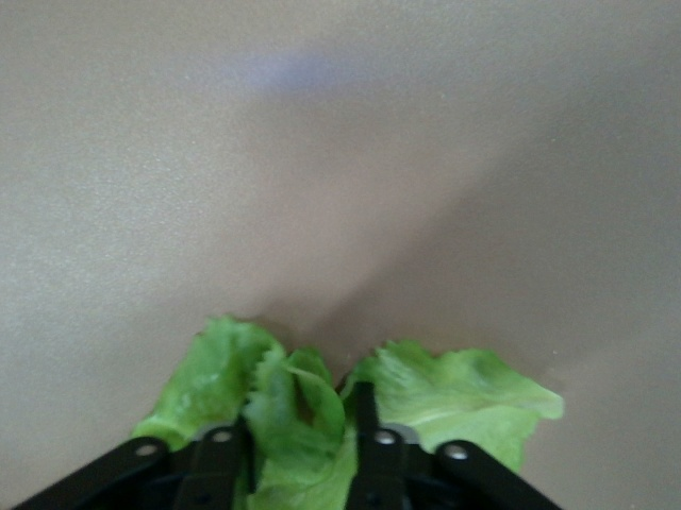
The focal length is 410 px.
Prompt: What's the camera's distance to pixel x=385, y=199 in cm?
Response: Around 13.9 centimetres.

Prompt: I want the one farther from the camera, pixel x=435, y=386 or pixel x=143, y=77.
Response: I think pixel x=435, y=386.

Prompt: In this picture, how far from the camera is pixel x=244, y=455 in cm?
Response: The camera is 11.8 centimetres from pixel x=244, y=455.

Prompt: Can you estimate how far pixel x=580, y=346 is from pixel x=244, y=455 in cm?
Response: Looks like 12.9 centimetres.

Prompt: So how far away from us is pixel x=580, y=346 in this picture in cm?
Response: Maybe 15.9 centimetres.

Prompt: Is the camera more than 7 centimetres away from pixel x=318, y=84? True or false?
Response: True.

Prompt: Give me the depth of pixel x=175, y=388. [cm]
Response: Roughly 14.2 centimetres from the viewpoint.

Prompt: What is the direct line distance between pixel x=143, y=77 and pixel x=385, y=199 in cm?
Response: I get 8.5 centimetres.

